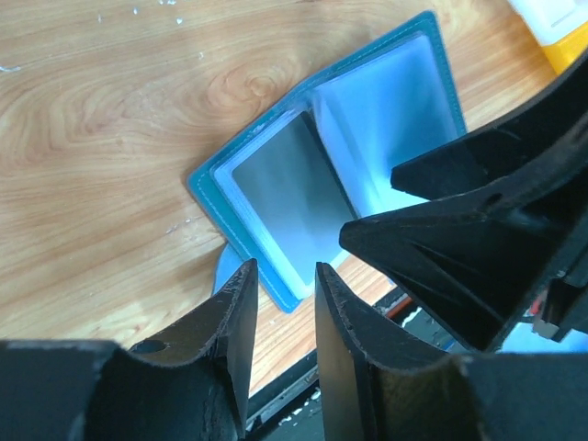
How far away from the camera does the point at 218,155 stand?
0.188 m

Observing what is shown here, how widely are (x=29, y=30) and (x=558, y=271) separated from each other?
196mm

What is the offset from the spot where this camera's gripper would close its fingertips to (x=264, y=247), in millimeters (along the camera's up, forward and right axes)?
(5, 61, -13)

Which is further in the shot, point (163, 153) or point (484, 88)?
point (484, 88)

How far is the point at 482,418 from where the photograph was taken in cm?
3.1

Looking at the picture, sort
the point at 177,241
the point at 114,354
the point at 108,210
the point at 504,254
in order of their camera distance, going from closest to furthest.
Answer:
1. the point at 114,354
2. the point at 504,254
3. the point at 108,210
4. the point at 177,241

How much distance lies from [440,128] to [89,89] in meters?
0.203

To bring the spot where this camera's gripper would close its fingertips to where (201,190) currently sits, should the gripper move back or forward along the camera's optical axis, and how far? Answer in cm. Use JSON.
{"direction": "forward", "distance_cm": 3.9}

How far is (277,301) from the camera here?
0.231 m

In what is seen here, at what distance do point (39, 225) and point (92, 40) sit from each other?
7.5 cm

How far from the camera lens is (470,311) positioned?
160 millimetres

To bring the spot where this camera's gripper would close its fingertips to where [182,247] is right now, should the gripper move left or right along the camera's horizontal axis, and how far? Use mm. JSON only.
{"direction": "left", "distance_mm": 51}

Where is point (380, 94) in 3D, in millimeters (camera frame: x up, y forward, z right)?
(73, 231, 50)

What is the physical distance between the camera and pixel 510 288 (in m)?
0.144

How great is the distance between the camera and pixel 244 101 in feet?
0.641

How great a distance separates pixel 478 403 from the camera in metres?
0.032

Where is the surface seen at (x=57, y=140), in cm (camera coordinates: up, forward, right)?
(3.1, 15.1, -9.1)

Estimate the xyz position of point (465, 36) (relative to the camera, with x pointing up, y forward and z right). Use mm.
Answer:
(134, 288, 124)

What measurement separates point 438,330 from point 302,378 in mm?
146

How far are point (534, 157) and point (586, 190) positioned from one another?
8.0 cm

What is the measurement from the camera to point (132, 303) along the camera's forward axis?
0.182m

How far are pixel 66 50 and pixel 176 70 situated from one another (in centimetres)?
4.3

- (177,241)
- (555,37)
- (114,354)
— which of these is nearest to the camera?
(114,354)

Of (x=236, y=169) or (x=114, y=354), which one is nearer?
(x=114, y=354)

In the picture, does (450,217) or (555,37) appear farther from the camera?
(555,37)

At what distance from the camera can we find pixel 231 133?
0.637 ft

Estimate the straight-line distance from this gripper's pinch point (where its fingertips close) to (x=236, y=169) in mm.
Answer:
65
